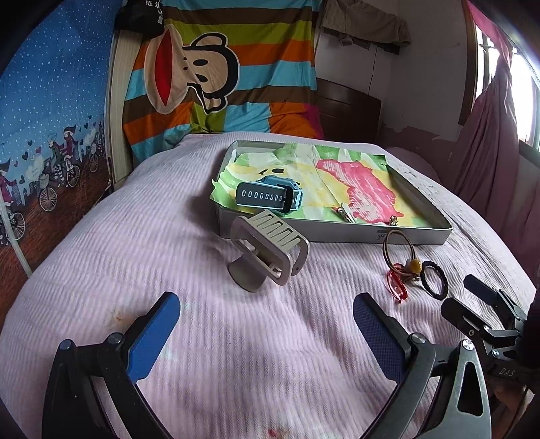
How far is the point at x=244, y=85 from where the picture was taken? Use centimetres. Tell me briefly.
About 111.5 cm.

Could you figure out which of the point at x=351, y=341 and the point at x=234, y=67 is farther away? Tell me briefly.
Probably the point at x=234, y=67.

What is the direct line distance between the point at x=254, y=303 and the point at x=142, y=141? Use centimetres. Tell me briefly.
About 130.0 cm apart.

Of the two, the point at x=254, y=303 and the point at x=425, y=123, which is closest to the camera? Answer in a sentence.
The point at x=254, y=303 sits closer.

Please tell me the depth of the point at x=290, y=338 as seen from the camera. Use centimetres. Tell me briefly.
Approximately 13.5 cm.

